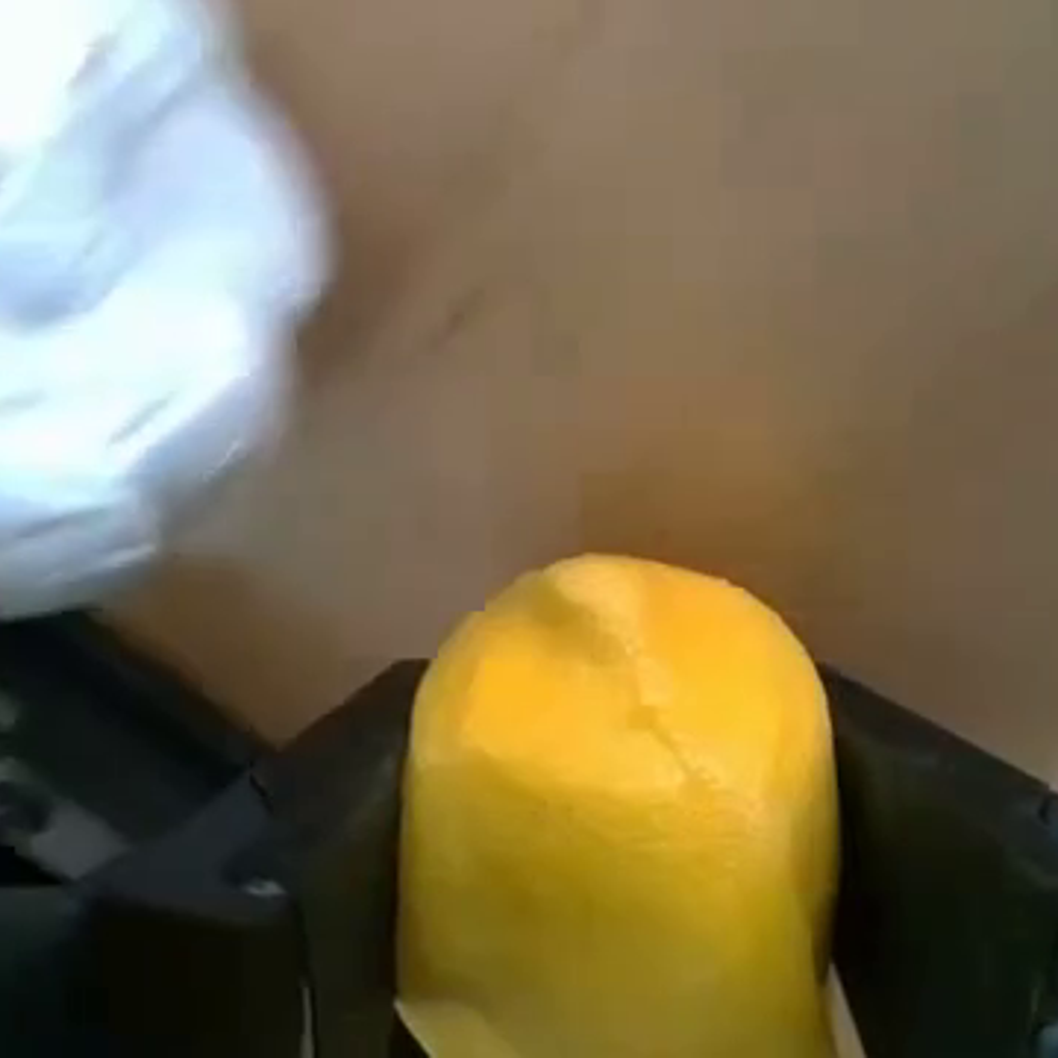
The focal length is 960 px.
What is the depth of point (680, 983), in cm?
7.5
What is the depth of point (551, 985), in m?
0.078
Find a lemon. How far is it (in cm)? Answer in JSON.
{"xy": [618, 827], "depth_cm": 7.5}
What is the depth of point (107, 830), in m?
0.129
